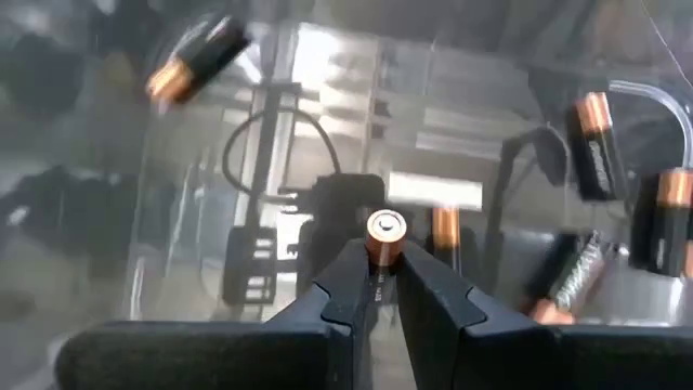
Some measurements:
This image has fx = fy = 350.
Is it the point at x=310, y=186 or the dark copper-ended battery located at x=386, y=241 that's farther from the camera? The point at x=310, y=186
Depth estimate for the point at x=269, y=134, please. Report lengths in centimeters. 13.6 centimeters
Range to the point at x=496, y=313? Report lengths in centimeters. 6.3 centimeters
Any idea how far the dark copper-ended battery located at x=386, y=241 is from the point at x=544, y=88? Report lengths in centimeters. 9.8 centimeters
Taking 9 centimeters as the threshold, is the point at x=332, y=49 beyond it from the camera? Yes
